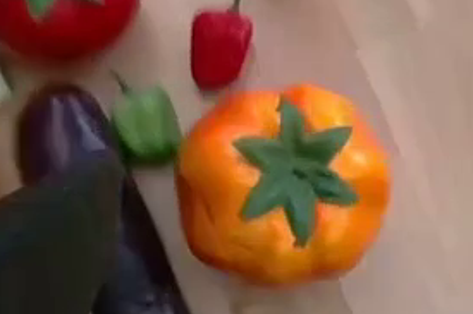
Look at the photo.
Prompt: will need to grip the orange pepper, how wide is it
Response: About 77 mm

Prompt: Camera-to-orange pepper range?
Response: About 192 mm

Prompt: Depth of the small red chili from the viewer?
Response: About 247 mm

